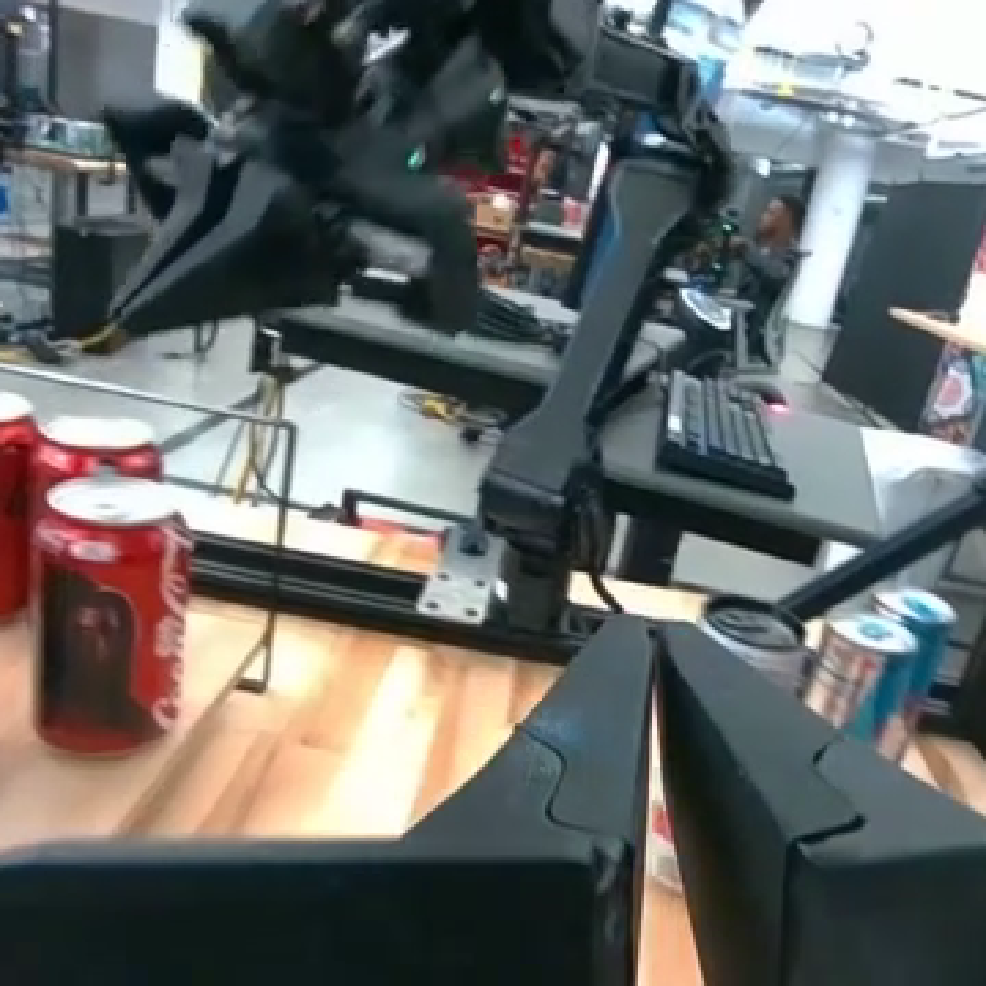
**Question:** What's your best estimate of how long the red Coca-Cola can near (110, 532) is? Roughly is fine.
**Answer:** 13 centimeters

**Question:** Report the point-to-point distance between the red Coca-Cola can near (110, 532) and the black keyboard near (718, 450). Roughly is fine.
**Answer:** 72 centimeters

**Question:** Quick one: depth of the black keyboard near (718, 450)? Roughly is fine.
**Answer:** 99 centimeters

**Question:** Find the distance between the red Coca-Cola can near (110, 532) and the camera. Roughly is fine.
**Answer:** 38 centimeters

